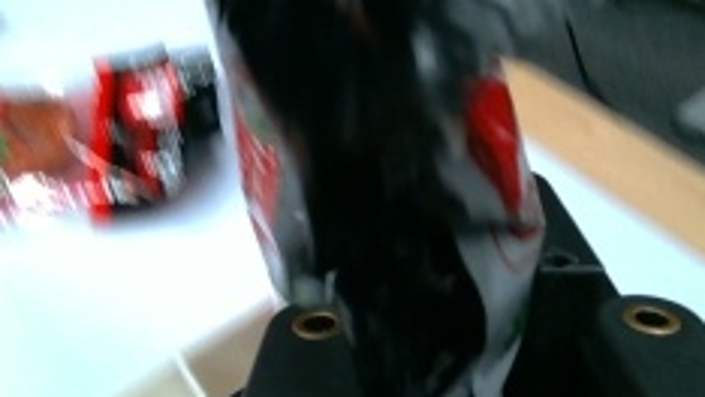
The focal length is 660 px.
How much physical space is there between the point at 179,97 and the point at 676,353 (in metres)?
0.335

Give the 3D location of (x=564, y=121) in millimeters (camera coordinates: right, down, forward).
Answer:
(126, -46, 380)

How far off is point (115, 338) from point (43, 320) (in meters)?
0.034

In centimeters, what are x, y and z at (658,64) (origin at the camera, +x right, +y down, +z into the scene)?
(73.6, -32.3, 152.4)

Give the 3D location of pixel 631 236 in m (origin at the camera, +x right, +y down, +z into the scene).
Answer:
(0.135, 0.018, 0.311)

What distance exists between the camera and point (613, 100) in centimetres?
144.0

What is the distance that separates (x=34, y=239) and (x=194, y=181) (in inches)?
3.07

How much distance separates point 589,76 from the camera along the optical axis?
150.2cm

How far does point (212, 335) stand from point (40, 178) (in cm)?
12.1

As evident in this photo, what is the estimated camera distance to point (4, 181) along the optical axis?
0.320 metres

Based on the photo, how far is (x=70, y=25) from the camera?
0.437 metres

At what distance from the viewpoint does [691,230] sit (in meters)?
0.323

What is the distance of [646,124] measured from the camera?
1387mm

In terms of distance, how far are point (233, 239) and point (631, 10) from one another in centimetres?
166.6

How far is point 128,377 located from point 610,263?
0.708 ft

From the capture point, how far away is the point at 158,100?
36.6 centimetres

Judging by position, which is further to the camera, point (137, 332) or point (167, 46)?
point (167, 46)

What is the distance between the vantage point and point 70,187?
32.3 centimetres

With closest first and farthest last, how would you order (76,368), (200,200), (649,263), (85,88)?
(76,368), (649,263), (200,200), (85,88)

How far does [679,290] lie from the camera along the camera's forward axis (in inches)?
11.42

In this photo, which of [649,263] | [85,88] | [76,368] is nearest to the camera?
[76,368]

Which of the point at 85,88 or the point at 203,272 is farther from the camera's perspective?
the point at 85,88
